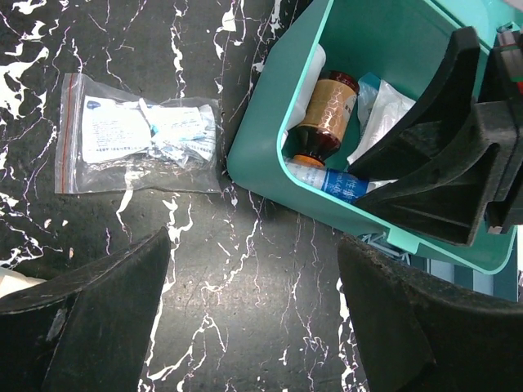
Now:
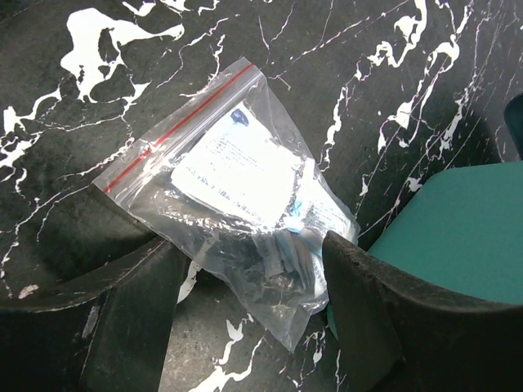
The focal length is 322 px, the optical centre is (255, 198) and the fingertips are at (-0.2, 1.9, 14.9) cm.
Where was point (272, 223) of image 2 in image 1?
[149, 143]
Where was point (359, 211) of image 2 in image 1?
[222, 104]
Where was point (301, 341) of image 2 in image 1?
[218, 196]
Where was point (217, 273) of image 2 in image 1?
[143, 186]
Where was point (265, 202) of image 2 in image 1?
[136, 136]
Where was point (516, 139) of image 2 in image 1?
out of view
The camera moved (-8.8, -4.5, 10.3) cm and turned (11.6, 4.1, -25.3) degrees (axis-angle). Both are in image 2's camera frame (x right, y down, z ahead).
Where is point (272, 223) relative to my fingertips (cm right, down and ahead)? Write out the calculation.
In image 1: (149, 143)
Lens distortion: small
Without the rotation = (149, 143) rotated by (-11.6, -4.1, 25.3) degrees = (147, 161)
Parallax in x = 147 − 272 = -125 px
Pixels from centre = 147 − 255 = -108 px
Depth = (focal length × move right − pixels from centre × move ahead) / parallax = (322 × (-8.8) − (-108) × 10.3) / (-125) = (-2833.6 − (-1112.4)) / (-125) = -1721.2 / (-125) = 13.8 cm
Right of the camera = (x − centre x) × depth / focal length = (272 − 255) × 13.8 / 322 = 0.7 cm
Down from the camera = (y − centre y) × depth / focal length = (223 − 198) × 13.8 / 322 = 1.1 cm
From the fingertips = (right, down, depth) − fingertips = (0.7, 1.1, 13.8) − (-0.2, 1.9, 14.9) = (0.9, -0.8, -1.1) cm
Would the fingertips close on that exact spot? maybe
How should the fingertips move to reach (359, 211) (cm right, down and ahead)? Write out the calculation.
In image 1: (222, 104)
Lens distortion: small
Without the rotation = (222, 104) rotated by (-11.6, -4.1, 25.3) degrees = (229, 160)
Parallax in x = 229 − 359 = -130 px
Pixels from centre = 229 − 255 = -26 px
Depth = (focal length × move right − pixels from centre × move ahead) / parallax = (322 × (-8.8) − (-26) × 10.3) / (-130) = (-2833.6 − (-267.8)) / (-130) = -2565.8 / (-130) = 19.7 cm
Right of the camera = (x − centre x) × depth / focal length = (359 − 255) × 19.7 / 322 = 6.4 cm
Down from the camera = (y − centre y) × depth / focal length = (211 − 198) × 19.7 / 322 = 0.8 cm
From the fingertips = (right, down, depth) − fingertips = (6.4, 0.8, 19.7) − (-0.2, 1.9, 14.9) = (6.6, -1.1, 4.8) cm
Would the fingertips close on that exact spot? no
